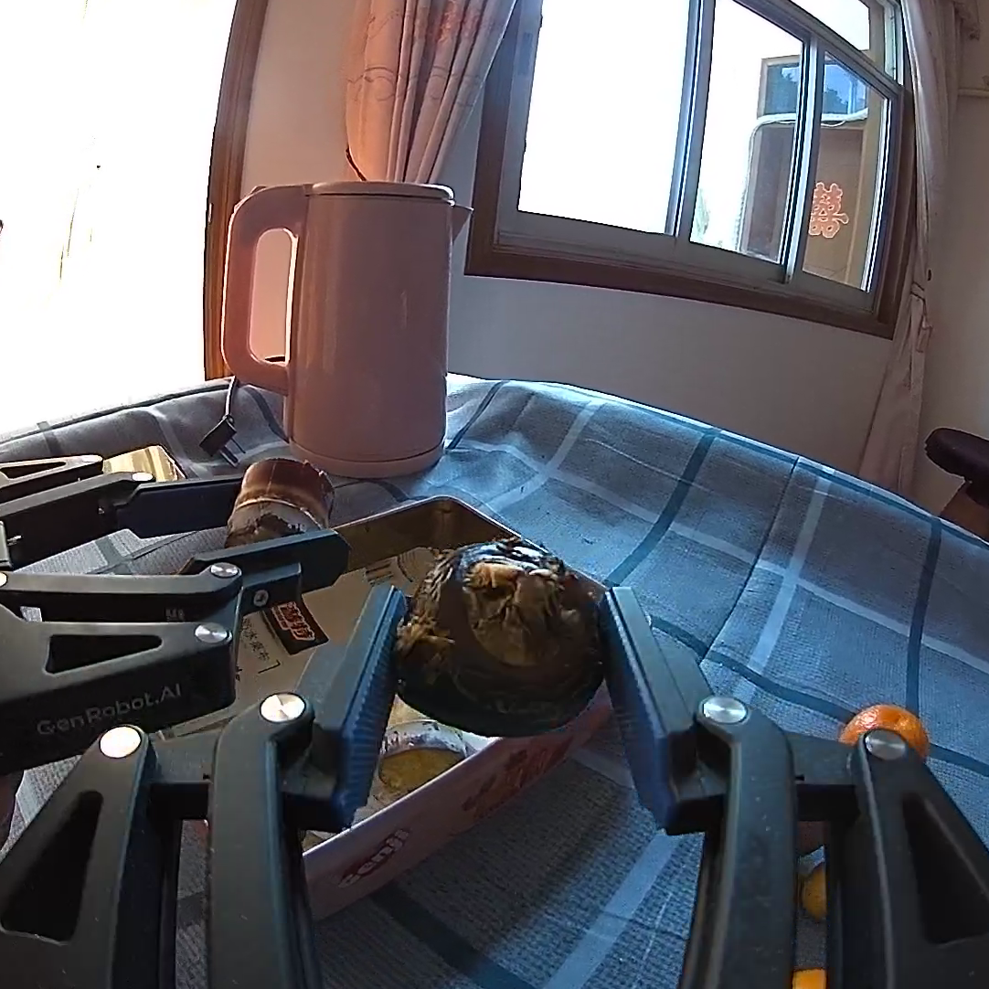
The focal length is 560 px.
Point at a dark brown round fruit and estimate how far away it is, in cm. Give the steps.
Pixel: (499, 649)
Opposite edges: (397, 637), (599, 637)
Span in pixels = 599 - 397 = 202 px
True span ≈ 3.9 cm
Depth = focal length × true span / span in pixels = 560 × 3.9 / 202 = 10.8 cm
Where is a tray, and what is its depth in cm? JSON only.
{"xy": [392, 546], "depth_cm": 31.4}
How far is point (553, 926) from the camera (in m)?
0.140
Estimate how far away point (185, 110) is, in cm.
84.3
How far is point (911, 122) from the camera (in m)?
1.498
